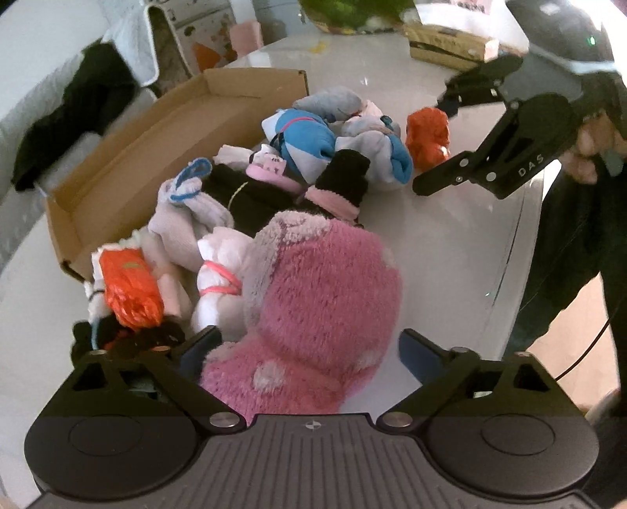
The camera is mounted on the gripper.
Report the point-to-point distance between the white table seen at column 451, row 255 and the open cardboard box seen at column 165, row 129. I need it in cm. 39.8
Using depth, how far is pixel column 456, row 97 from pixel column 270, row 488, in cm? 28.5
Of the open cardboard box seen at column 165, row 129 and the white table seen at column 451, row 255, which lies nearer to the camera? white table
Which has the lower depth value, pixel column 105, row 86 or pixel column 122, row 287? pixel column 122, row 287
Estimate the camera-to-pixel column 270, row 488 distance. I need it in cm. 4.0
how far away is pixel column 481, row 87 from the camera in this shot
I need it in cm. 18.5
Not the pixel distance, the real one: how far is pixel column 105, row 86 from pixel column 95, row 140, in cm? 24.1
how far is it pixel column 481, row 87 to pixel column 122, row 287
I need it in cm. 30.2
